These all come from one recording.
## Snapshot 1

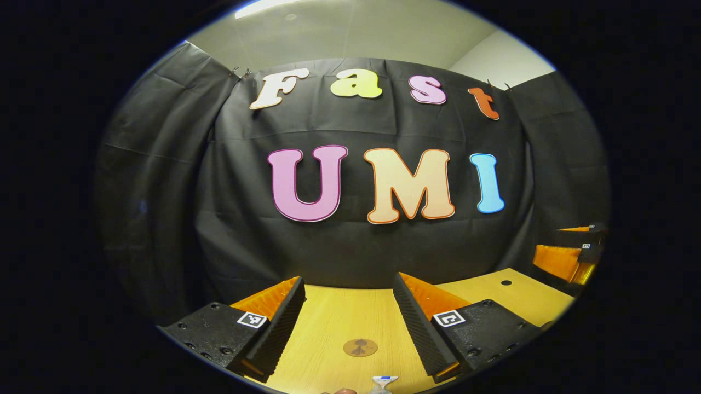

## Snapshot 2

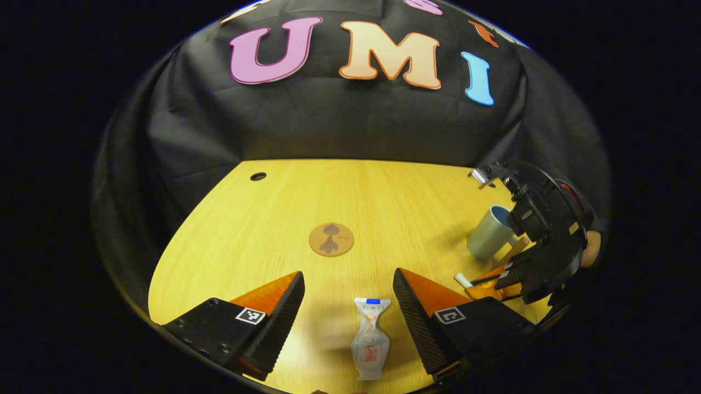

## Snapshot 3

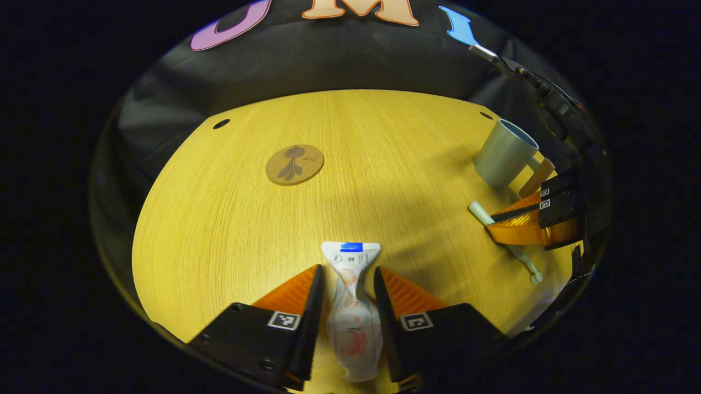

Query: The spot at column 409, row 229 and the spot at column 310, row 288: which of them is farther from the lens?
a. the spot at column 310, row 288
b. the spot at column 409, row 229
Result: b
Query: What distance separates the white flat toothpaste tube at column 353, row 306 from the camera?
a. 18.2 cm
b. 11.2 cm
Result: b
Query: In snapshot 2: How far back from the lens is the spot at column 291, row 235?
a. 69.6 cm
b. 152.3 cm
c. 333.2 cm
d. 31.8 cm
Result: d
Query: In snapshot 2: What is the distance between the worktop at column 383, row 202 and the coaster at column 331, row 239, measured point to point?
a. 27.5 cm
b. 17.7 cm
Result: b
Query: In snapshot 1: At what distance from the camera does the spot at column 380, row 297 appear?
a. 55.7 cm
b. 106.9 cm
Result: a
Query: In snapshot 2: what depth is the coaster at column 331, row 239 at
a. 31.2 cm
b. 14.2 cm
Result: a
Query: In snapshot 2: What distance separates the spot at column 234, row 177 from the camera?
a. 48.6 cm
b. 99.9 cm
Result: a
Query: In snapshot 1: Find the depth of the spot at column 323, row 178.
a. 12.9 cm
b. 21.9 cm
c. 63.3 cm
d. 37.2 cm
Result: c
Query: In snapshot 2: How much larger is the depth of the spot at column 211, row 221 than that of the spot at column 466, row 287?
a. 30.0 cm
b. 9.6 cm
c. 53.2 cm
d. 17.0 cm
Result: b
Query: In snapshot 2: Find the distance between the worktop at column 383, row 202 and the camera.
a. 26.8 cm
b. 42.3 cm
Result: b
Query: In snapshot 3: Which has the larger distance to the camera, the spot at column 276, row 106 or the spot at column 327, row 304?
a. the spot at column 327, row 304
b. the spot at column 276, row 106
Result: b
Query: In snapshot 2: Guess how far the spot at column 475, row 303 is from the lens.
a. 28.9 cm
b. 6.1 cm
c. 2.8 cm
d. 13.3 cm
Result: b
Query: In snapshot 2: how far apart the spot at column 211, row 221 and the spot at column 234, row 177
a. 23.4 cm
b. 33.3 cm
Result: a
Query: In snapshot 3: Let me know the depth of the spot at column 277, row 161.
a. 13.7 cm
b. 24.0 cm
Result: b
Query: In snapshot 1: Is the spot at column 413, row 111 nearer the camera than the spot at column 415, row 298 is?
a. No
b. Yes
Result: a
